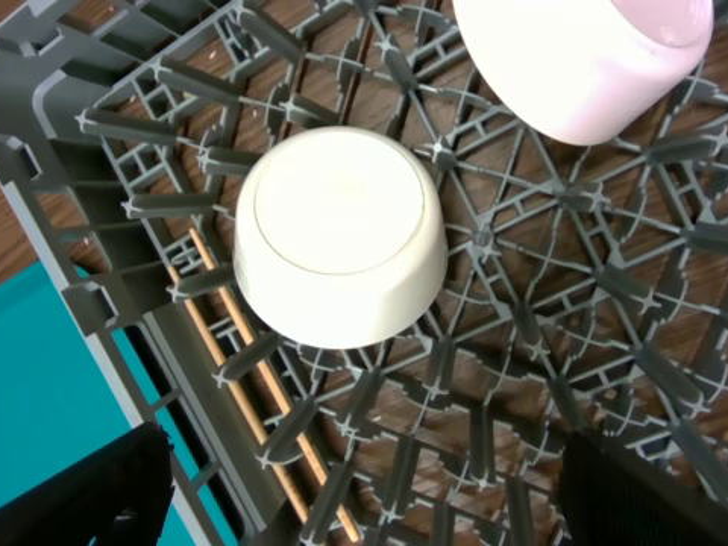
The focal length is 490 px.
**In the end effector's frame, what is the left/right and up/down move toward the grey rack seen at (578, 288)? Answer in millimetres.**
Go 128 millimetres right and 61 millimetres down.

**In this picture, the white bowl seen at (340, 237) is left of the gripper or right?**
The white bowl seen at (340, 237)? left.

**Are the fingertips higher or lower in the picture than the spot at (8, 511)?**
The fingertips are higher in the picture.

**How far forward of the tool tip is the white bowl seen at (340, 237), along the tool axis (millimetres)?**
Around 139 millimetres forward.

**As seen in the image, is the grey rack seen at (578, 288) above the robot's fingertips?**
Yes.

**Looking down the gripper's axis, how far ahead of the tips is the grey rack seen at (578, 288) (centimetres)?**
19.3 centimetres forward.

